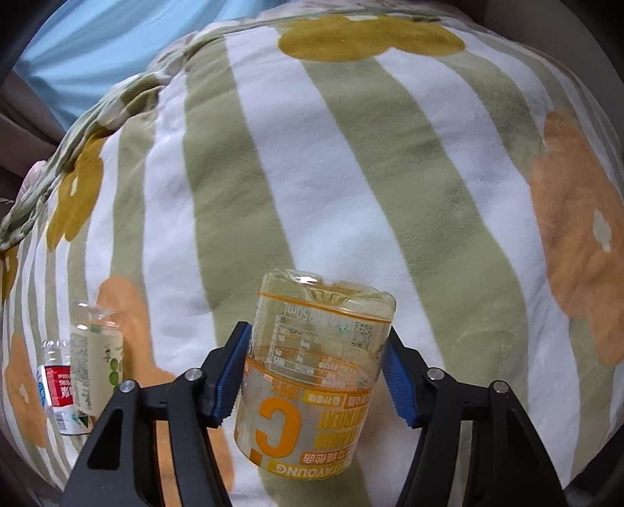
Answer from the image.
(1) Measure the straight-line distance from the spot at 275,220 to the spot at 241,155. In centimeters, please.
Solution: 6.8 cm
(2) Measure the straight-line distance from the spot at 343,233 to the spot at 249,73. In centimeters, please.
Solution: 20.5 cm
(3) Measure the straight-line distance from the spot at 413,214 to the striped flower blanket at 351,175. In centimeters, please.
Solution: 4.9 cm
